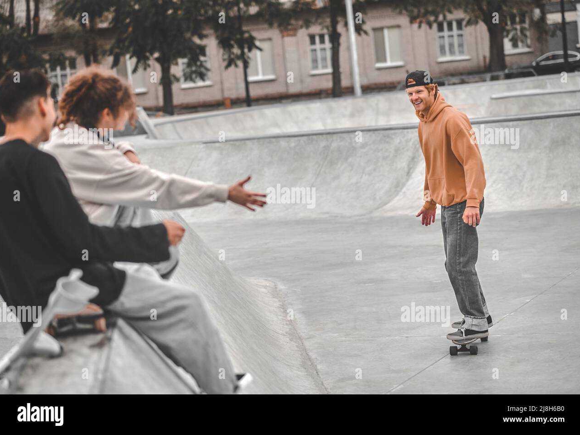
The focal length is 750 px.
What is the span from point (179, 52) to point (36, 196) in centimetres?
3090

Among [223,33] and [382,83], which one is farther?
[382,83]

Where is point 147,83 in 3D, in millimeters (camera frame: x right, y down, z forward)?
(-8702, -8199, 45698)

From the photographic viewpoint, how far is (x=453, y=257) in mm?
4917

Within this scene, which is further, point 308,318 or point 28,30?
point 28,30

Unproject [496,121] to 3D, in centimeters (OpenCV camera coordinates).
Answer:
(328, -153, 1185)

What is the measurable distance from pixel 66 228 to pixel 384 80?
43.1 meters

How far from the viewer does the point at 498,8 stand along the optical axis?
3543 cm

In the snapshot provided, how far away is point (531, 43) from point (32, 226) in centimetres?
4418

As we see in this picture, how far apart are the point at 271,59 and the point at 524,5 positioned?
601 inches

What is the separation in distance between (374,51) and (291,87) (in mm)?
5356

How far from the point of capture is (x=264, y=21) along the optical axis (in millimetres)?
37689

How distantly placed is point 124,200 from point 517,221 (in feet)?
26.9

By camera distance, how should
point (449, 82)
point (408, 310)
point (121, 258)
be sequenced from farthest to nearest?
point (449, 82), point (408, 310), point (121, 258)

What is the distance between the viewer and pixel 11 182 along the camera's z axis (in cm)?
255

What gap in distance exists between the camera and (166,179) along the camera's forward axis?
2788 millimetres

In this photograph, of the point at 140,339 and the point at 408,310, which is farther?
the point at 408,310

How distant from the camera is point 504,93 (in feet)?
77.0

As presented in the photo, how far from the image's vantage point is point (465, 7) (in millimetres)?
36115

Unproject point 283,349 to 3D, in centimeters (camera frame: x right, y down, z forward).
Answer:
(-5, 97, 552)

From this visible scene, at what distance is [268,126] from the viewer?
23.6 meters

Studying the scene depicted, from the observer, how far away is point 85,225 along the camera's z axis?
2577 mm

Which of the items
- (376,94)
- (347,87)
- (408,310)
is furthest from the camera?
(347,87)
